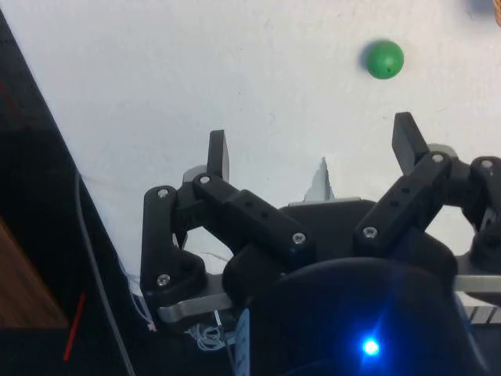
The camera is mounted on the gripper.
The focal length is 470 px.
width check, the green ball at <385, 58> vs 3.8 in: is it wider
No.
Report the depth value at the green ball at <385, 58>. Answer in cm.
54.6 cm.
